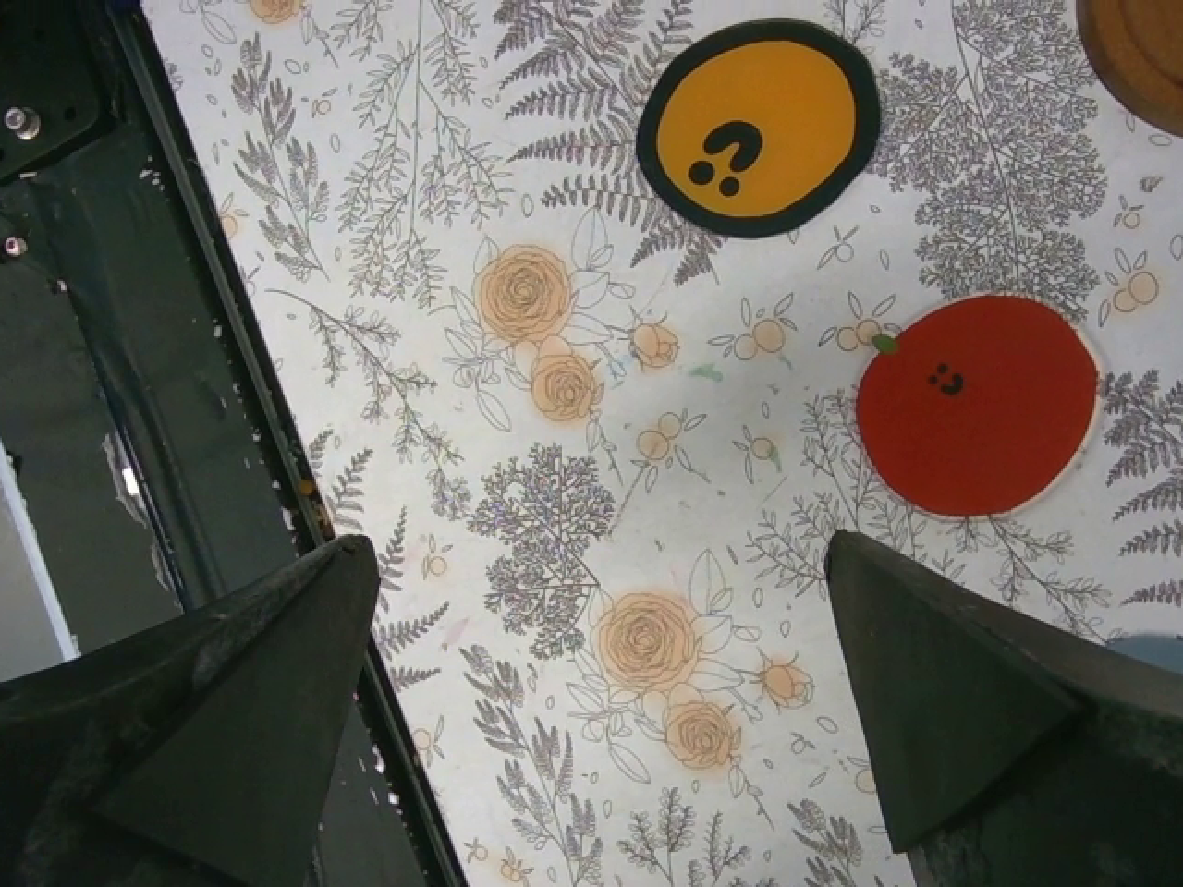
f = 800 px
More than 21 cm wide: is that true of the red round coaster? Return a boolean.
false

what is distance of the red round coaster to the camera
around 29.2 cm

